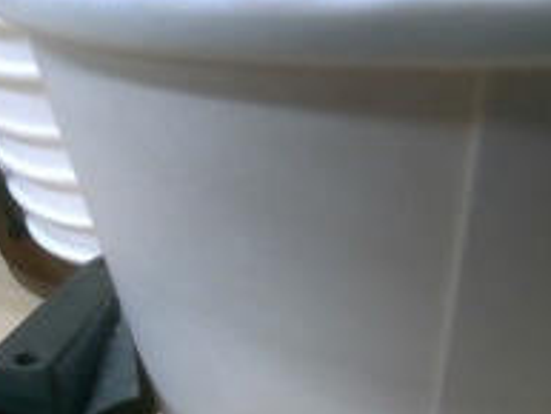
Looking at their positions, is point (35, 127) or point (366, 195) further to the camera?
point (35, 127)

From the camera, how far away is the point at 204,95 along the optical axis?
3.9 centimetres

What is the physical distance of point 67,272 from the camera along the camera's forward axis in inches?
8.05

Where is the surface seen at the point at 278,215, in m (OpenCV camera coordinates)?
(0.000, 0.001, 0.042)

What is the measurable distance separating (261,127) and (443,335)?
0.020 meters

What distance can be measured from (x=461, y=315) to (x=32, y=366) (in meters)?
0.046

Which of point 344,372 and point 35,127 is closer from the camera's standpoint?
point 344,372

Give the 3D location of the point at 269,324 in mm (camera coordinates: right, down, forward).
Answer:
(0, 9, 49)

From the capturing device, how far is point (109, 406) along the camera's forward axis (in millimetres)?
69

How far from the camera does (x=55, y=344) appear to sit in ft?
0.234

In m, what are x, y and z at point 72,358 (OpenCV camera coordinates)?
(-0.022, 0.017, 0.071)

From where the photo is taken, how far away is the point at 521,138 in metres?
0.035

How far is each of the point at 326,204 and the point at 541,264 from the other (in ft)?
0.049

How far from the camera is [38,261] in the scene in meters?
0.211

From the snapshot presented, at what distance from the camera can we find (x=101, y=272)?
0.089m

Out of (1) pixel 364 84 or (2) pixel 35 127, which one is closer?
(1) pixel 364 84

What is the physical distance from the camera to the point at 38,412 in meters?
0.067

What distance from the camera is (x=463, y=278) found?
0.042 meters
